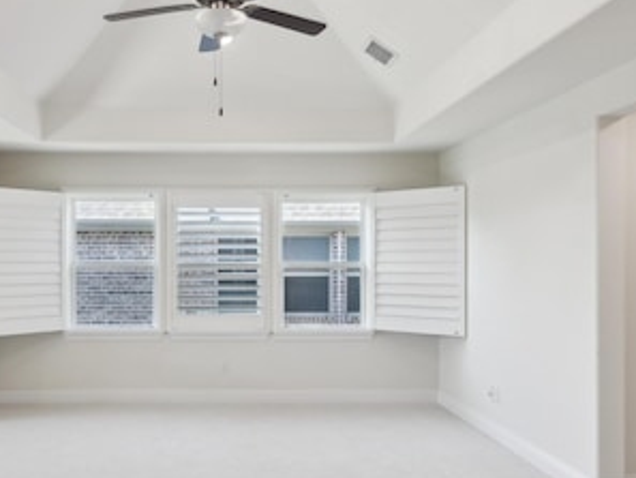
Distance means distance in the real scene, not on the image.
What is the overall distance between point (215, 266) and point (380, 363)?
6.09 ft

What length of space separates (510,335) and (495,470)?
1040mm

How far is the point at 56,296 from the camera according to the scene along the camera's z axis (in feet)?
19.4

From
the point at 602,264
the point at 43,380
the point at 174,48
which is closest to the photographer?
the point at 602,264

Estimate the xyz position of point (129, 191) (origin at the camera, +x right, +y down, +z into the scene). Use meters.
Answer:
(-1.84, -0.45, 6.14)

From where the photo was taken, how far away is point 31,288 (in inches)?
223

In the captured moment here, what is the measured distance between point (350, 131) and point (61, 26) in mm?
2543

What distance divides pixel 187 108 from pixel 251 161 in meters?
1.01

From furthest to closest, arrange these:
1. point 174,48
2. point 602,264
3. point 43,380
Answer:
1. point 43,380
2. point 174,48
3. point 602,264

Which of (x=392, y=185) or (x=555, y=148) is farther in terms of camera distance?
(x=392, y=185)

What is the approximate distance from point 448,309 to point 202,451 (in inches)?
100

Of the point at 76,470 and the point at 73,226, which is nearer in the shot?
the point at 76,470

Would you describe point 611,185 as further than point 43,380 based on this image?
No

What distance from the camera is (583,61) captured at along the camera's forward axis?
12.0 feet

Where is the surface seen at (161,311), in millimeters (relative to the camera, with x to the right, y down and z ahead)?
(-1537, 711, 6195)

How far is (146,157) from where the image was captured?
6200mm

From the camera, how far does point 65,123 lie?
5.34 metres

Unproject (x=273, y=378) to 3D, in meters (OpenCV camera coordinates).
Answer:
(-0.46, 1.36, 6.35)

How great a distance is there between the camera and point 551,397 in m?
4.55

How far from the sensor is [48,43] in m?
4.39

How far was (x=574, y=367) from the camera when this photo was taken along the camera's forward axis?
4.26 m

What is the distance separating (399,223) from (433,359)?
1.38 metres

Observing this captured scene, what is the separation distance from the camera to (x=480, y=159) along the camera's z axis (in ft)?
18.8
